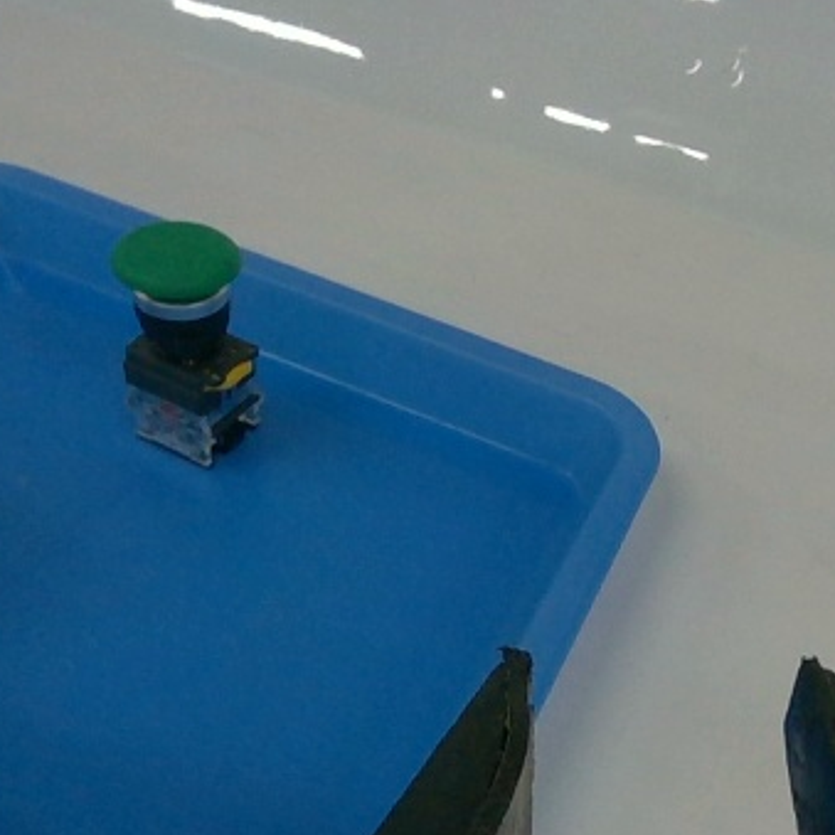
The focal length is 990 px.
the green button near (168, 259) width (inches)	1.5
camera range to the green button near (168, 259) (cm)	30.2
